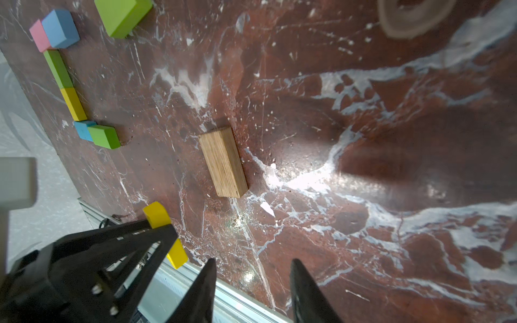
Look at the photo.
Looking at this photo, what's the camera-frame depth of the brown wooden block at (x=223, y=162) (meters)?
The camera is 0.160 meters from the brown wooden block at (x=223, y=162).
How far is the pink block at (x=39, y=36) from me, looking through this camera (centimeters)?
26.4 centimeters.
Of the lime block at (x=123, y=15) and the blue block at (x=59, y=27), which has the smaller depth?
It's the lime block.
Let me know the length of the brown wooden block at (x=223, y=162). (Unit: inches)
2.4 inches, roughly.
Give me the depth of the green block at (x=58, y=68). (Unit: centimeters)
I'd say 28.5 centimeters.
